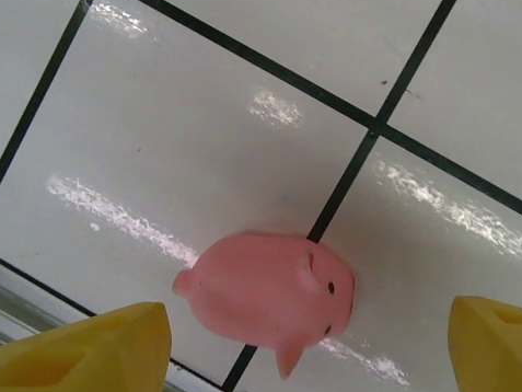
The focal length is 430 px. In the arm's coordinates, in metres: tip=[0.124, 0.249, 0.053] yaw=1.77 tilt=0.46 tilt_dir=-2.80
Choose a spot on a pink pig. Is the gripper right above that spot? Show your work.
Pink pig: at (277, 292)
Going straight down, the gripper lands at: (313, 283)
Gap right in the image ≈ -0.010 m
Gap up in the image ≈ -0.002 m
Image right, in the arm's axes = (cos(yaw), sin(yaw)) = (cos(1.77), sin(1.77)) = (-0.198, 0.980)
Image up, in the arm's axes = (-sin(yaw), cos(yaw)) = (-0.980, -0.198)
Move = gap right · image right + gap up · image up = -0.010 · (-0.198, 0.980) + (-0.002) · (-0.980, -0.198) = (0.004, -0.009) m
New position = tip + move = (0.124, 0.249) + (0.004, -0.009) = (0.128, 0.240) m
Length of the move = √(0.004² + (-0.009)²) = 0.010 m
Lined up (within 0.02 m)? 0.010 < 0.02, so yes
